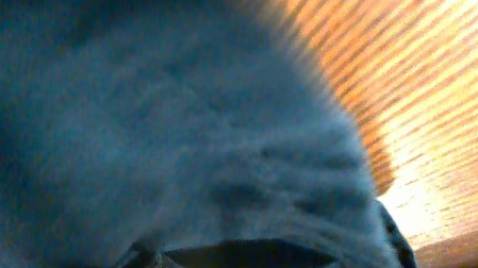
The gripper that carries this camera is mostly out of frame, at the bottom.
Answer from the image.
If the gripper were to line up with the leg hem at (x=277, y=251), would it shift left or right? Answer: It's right for the leg hem at (x=277, y=251).
